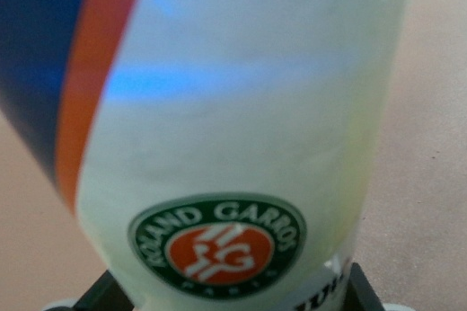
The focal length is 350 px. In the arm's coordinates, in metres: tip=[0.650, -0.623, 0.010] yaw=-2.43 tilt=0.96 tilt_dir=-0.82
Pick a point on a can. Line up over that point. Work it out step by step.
Can: at (240, 111)
Going straight down, the gripper lands at: (240, 294)
Offset right in the image ≈ 0.014 m
Offset up in the image ≈ -0.030 m (as if seen from straight overhead; perspective puts the point's pixel above the landing spot)
Image right, in the arm's axes = (cos(yaw), sin(yaw)) = (cos(-2.43), sin(-2.43)) = (-0.757, -0.653)
Image up, in the arm's axes = (-sin(yaw), cos(yaw)) = (0.653, -0.757)
Move = offset right * image right + offset up * image up = 0.014 * (-0.757, -0.653) + (-0.030) * (0.653, -0.757) = (-0.030, 0.014) m
Target = tip + move = (0.650, -0.623) + (-0.030, 0.014) = (0.620, -0.609) m
Length of the move = sqrt((-0.030)^2 + 0.014^2) = 0.033 m
Lined up before the move (within 0.02 m)? 0.033 >= 0.02, so no
